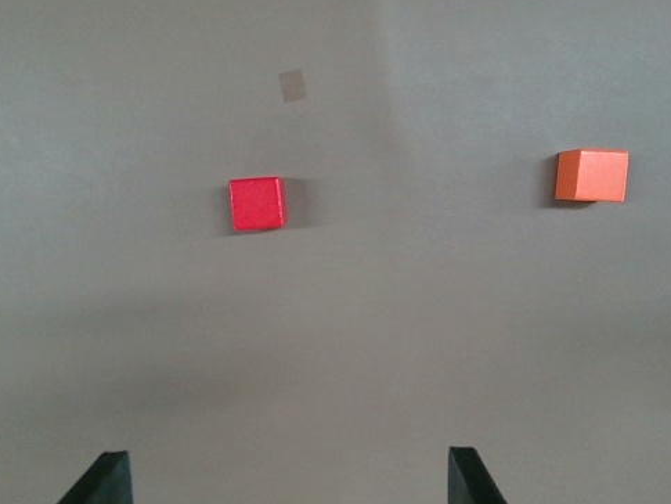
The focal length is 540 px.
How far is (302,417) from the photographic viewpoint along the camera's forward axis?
58.4 cm

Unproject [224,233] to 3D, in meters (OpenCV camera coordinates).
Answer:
(-0.116, -0.019, 0.559)

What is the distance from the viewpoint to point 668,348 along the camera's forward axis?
0.583 m

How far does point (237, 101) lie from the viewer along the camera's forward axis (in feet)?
1.778

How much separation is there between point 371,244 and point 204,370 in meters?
0.226

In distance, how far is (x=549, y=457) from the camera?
59.6cm

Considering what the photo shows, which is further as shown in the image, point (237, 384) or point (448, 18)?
point (237, 384)

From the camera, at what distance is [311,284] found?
0.567 metres

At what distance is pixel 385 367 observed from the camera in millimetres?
579

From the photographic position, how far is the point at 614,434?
59.4 cm

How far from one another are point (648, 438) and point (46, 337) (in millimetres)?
670

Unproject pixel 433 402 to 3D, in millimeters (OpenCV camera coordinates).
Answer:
(107, 164, 585)

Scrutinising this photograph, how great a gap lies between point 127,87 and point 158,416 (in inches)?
13.73

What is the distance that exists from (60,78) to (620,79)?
1.863 feet

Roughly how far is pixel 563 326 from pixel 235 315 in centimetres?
35.2

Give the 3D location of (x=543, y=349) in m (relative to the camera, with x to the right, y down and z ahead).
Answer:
(0.224, 0.105, 0.581)

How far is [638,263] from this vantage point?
1.873 ft

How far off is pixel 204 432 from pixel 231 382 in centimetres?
6.6

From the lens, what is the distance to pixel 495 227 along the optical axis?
563mm

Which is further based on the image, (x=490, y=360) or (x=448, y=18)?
(x=490, y=360)
